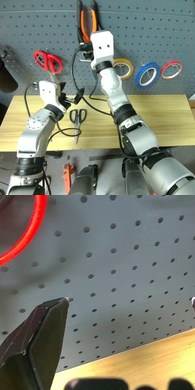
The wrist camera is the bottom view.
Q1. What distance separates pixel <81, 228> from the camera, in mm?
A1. About 161 mm

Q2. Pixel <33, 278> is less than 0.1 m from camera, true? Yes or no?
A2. No

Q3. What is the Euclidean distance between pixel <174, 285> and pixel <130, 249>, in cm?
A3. About 9.0 cm

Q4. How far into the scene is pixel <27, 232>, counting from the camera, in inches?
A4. About 4.5 in

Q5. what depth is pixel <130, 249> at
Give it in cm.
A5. About 18.6 cm

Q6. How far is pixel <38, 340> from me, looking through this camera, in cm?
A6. About 6.9 cm

